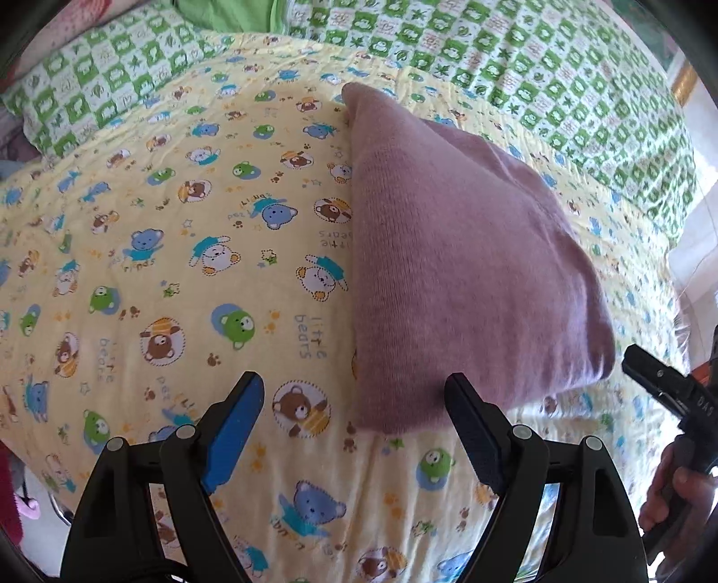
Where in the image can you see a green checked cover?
(539, 67)

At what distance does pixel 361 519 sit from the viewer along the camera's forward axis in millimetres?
125

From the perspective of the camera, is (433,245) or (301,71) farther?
(301,71)

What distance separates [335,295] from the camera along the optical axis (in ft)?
0.63

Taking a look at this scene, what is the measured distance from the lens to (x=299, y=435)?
0.14 m

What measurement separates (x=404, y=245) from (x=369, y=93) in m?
0.19

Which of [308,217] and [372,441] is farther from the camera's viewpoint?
[308,217]

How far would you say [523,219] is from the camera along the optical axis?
0.643 feet

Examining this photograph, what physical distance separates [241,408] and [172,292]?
0.12 metres

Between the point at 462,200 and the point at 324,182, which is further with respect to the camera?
the point at 324,182

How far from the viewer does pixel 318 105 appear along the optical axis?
0.973ft

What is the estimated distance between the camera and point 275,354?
16.2cm

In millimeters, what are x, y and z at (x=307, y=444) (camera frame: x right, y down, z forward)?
(-26, 81, 140)

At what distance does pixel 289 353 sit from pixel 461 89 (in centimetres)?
54.3

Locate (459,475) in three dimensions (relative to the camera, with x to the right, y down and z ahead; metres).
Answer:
(0.070, 0.116, 0.148)

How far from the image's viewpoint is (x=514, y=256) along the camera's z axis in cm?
16.9

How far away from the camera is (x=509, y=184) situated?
0.23 metres

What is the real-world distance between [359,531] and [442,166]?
9.98 inches

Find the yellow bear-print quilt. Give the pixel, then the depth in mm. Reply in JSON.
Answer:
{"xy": [180, 278], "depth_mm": 168}

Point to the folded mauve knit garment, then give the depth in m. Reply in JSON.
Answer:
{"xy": [458, 269], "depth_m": 0.149}
